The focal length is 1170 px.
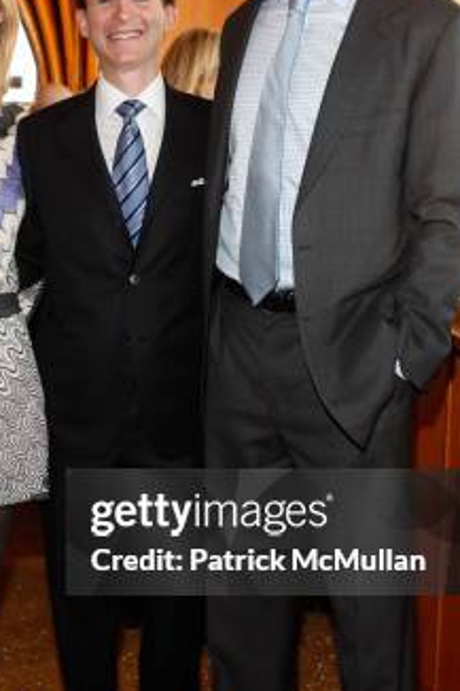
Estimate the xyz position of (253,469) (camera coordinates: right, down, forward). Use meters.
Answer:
(0.04, 0.24, 2.23)

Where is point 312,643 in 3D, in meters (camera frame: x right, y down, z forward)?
(0.25, 0.92, 3.67)

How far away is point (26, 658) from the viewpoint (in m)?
3.46

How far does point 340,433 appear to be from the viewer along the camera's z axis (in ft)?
6.92

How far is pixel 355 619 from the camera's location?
7.11 feet

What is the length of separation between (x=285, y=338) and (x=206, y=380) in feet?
0.72

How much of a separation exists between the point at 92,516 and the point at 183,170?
0.72 metres

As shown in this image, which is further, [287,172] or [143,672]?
[143,672]

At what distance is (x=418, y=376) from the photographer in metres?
2.01

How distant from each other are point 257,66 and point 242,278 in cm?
41

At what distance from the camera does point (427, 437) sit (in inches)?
118

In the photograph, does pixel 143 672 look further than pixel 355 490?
Yes

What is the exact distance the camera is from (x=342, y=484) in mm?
2141

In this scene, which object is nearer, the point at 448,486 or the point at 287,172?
the point at 287,172

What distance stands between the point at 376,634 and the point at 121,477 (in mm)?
586

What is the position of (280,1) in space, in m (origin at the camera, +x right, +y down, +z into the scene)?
(0.10, -0.65, 2.20)

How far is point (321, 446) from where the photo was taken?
2.13 m

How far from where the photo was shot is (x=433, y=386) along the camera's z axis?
9.35 feet

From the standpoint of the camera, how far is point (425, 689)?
294 cm

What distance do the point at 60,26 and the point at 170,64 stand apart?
571 centimetres

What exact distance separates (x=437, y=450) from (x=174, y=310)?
2.92ft
